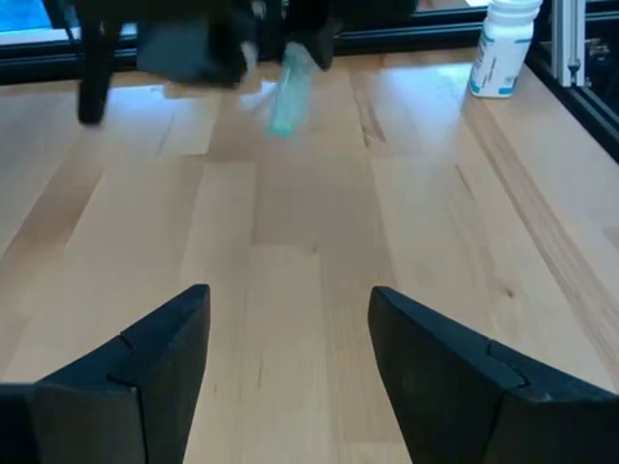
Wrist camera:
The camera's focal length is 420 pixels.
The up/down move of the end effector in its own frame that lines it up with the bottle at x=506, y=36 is 9.6 centimetres up.
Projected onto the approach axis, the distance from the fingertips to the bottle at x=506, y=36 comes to 30.3 centimetres.
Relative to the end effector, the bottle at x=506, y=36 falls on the right.
